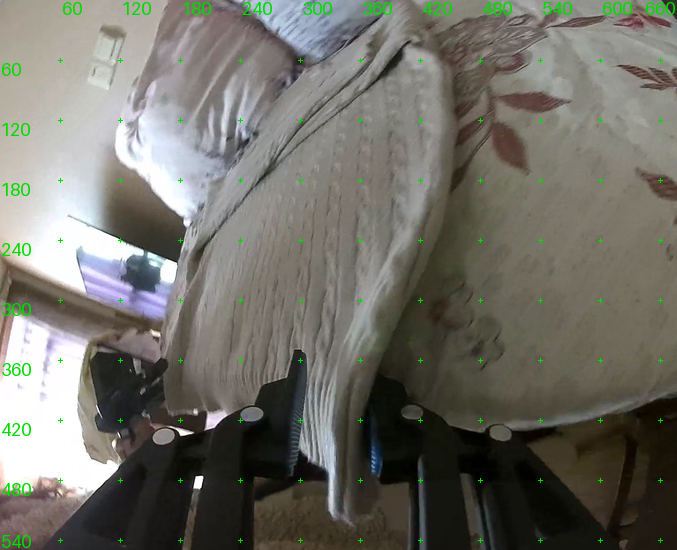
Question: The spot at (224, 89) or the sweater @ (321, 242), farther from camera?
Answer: The spot at (224, 89).

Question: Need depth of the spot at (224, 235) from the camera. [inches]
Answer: Around 14.9 inches.

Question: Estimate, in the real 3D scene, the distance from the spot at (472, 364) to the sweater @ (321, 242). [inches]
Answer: Around 4.7 inches.

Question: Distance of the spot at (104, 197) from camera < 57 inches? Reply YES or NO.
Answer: YES.

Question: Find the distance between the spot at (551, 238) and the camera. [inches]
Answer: Around 3.1 inches.

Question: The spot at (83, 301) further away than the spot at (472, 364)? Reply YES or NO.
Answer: YES.

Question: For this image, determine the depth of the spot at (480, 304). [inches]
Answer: Around 3.6 inches.

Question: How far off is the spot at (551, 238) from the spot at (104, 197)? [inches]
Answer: Around 48.6 inches.

